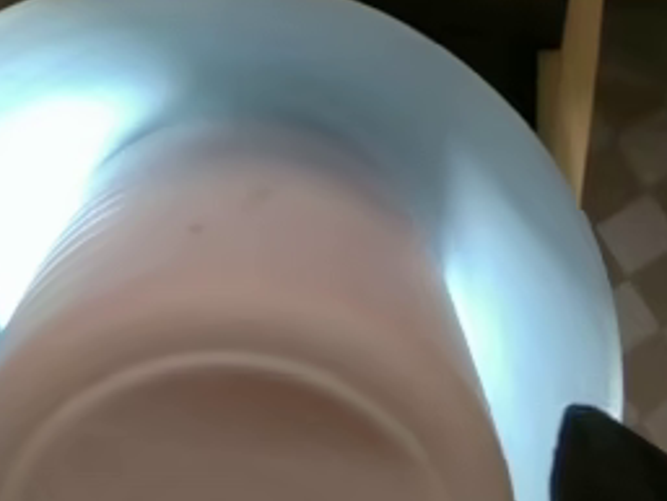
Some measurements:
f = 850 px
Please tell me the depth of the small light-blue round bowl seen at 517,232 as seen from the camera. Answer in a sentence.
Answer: The z-distance from the camera to the small light-blue round bowl seen at 517,232 is 130mm.
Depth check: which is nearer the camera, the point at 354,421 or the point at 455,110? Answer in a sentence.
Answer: In this photo, of the point at 354,421 and the point at 455,110, the one closer to the camera is the point at 354,421.
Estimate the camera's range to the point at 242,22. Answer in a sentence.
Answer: The z-distance from the camera to the point at 242,22 is 120mm.
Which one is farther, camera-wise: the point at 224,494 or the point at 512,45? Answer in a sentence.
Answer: Ranking the point at 224,494 and the point at 512,45 by depth, the farther comes out as the point at 512,45.
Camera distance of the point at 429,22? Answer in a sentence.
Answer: The distance between the camera and the point at 429,22 comes out to 159mm.
